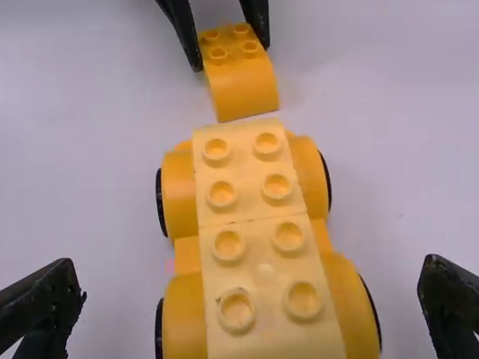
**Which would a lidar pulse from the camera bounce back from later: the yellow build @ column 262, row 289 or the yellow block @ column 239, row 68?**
the yellow block

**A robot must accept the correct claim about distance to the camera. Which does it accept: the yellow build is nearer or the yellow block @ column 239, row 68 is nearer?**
the yellow build is nearer

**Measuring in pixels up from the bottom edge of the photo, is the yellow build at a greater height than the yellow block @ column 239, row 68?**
no

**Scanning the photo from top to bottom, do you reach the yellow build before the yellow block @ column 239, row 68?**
no

